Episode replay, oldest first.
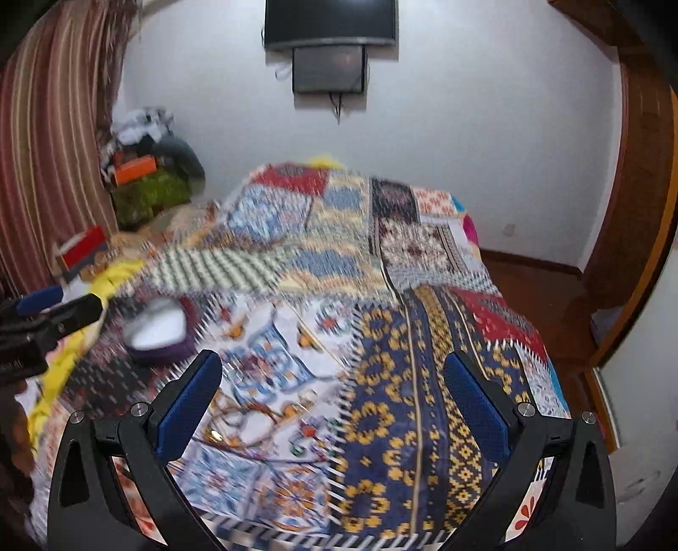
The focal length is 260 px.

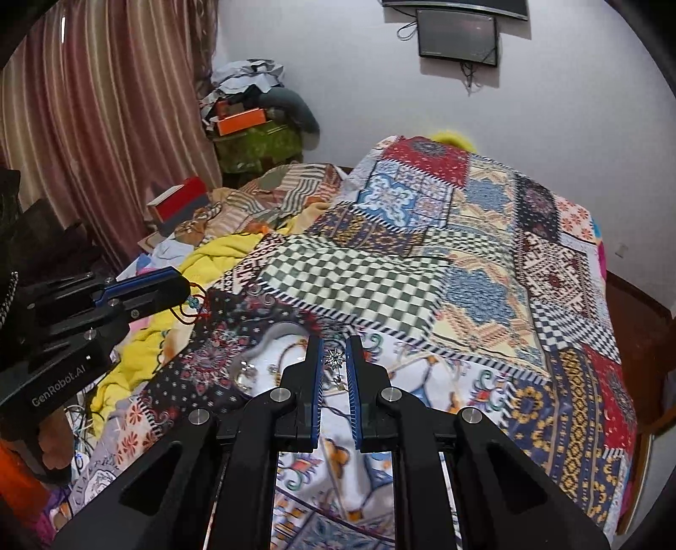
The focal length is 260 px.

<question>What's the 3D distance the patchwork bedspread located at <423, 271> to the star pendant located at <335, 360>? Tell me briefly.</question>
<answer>Best guess: 180 mm.</answer>
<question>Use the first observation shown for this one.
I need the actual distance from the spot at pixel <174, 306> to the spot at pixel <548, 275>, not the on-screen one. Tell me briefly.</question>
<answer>Straight line: 2197 mm.</answer>
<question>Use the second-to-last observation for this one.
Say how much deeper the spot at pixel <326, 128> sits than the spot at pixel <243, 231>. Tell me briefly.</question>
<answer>Around 710 mm deeper.</answer>
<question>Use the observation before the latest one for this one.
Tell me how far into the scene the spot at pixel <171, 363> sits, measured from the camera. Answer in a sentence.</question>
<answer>The depth is 259 mm.</answer>
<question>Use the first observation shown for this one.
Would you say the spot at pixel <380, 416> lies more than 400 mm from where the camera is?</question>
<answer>Nope</answer>
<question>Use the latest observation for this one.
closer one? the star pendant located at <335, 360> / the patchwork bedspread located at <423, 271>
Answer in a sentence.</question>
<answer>The star pendant is closest.</answer>
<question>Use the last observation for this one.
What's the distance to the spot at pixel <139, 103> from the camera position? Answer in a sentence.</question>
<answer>I'd say 1053 mm.</answer>
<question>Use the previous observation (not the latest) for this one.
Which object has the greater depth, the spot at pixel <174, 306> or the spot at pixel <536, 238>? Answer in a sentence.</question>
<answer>That would be the spot at pixel <536, 238>.</answer>
